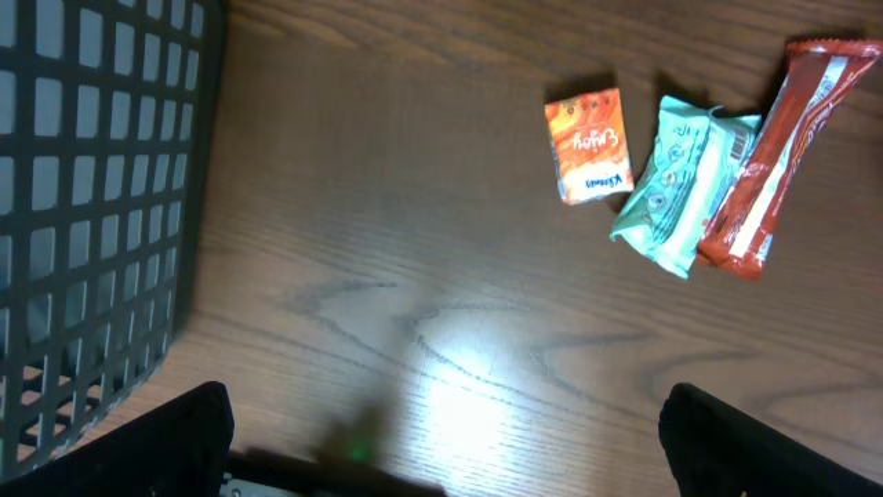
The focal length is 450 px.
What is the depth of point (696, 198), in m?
0.310
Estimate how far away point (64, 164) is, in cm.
21.7
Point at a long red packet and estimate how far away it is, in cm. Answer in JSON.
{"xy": [829, 62], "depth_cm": 29.7}
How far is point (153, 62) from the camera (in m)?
0.272
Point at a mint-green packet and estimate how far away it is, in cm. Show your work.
Pixel: (704, 145)
Edges: (654, 260), (712, 110)
Apparent size = √((712 − 654)² + (260 − 110)²) = 161 px
Real size ≈ 11.2 cm
Depth = focal length × real size ÷ apparent size = 450 × 11.2 ÷ 161 = 31.3 cm
